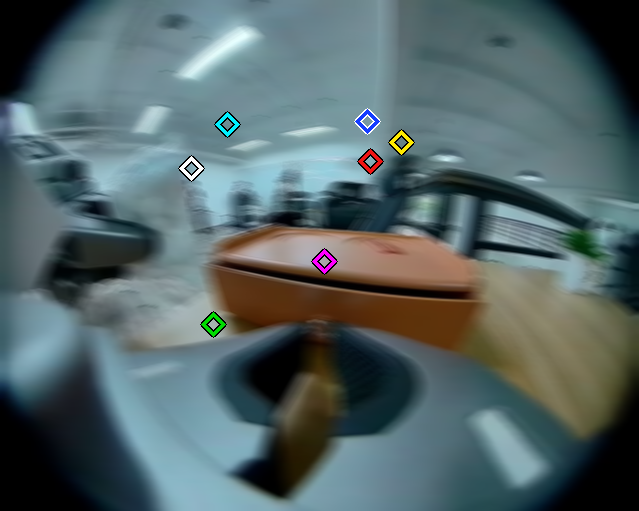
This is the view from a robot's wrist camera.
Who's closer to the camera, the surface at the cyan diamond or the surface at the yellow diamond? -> the surface at the cyan diamond
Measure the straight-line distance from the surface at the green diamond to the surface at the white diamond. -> 6.41 metres
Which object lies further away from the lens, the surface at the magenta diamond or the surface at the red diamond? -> the surface at the red diamond
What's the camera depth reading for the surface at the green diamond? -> 0.14 metres
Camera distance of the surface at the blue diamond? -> 3.58 metres
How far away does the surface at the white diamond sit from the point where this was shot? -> 3.87 metres
